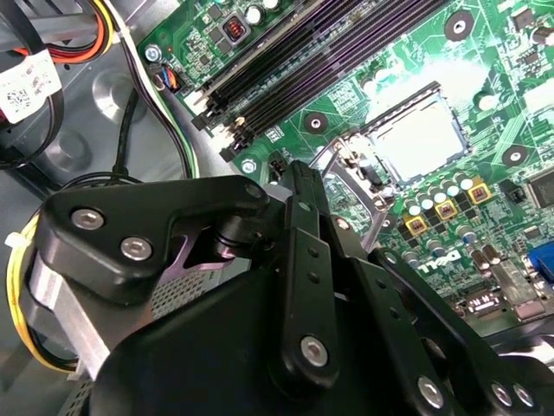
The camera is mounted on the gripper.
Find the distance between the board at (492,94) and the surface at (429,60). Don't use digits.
Four centimetres.
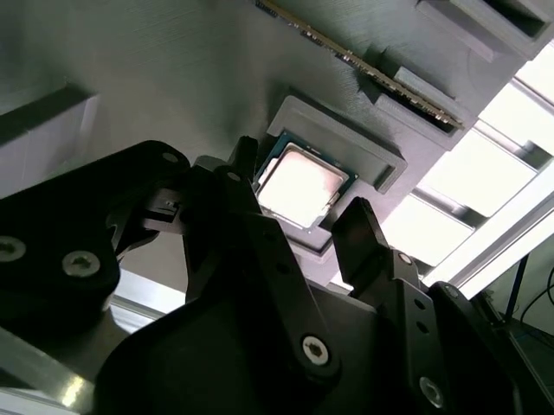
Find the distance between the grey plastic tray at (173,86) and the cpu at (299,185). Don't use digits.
Seven centimetres.
